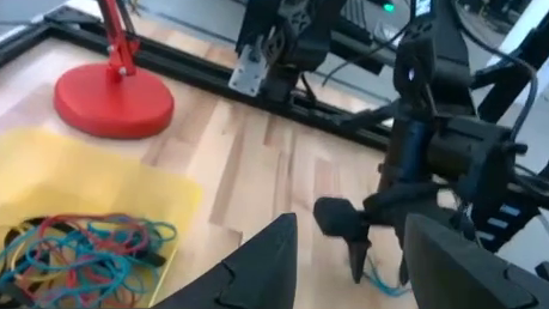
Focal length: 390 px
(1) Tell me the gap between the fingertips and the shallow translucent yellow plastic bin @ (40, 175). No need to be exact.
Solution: 0.42 metres
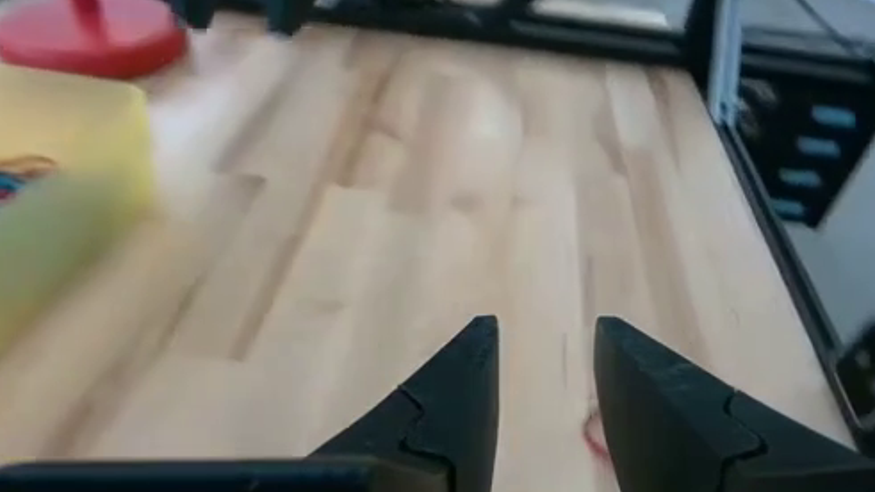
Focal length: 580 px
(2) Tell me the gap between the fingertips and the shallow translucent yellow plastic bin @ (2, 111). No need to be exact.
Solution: 0.45 metres
